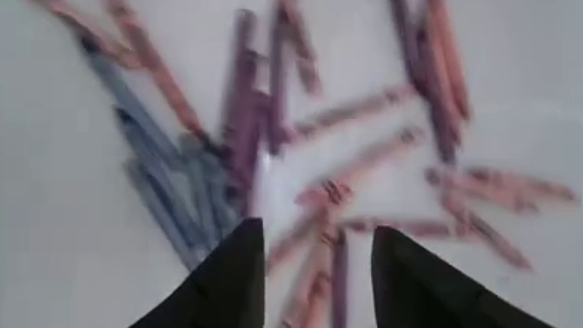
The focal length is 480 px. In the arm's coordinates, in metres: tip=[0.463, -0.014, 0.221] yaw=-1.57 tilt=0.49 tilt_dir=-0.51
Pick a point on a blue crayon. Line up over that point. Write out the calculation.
Blue crayon: pixel (107, 71)
Where the gripper would land: (213, 214)
Gap right in the picture ≈ -0.061 m
Gap up in the picture ≈ 0.081 m
Picture right, in the arm's axes = (cos(yaw), sin(yaw)) = (cos(-1.57), sin(-1.57)) = (0.001, -1.000)
Picture up, in the arm's axes = (-sin(yaw), cos(yaw)) = (1.000, 0.001)
Move = gap right × picture right + gap up × picture up = -0.061 × (0.001, -1.000) + 0.081 × (1.000, 0.001) = (0.081, 0.061) m
New position = tip + move = (0.463, -0.014) + (0.081, 0.061) = (0.544, 0.047) m
Distance to move = √(0.081² + 0.061²) = 0.101 m
Lined up before the move (within 0.02 m)? 0.101 ≥ 0.02, so no
